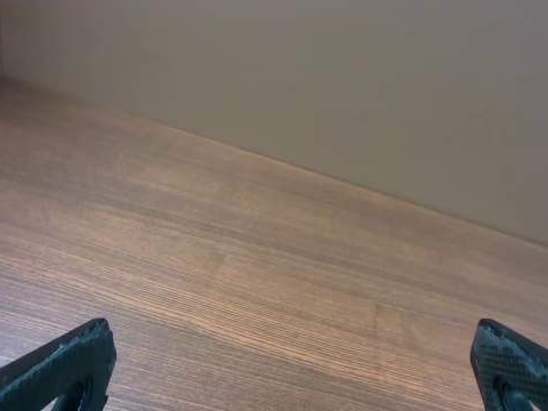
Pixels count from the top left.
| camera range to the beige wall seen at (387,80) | 530mm |
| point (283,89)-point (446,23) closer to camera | Point (446,23) |
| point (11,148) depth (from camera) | 455mm |
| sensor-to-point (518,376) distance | 73mm |
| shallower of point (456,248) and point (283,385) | Point (283,385) |
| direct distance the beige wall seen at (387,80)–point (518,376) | 519mm |
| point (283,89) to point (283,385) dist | 424mm |
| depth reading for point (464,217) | 617mm |
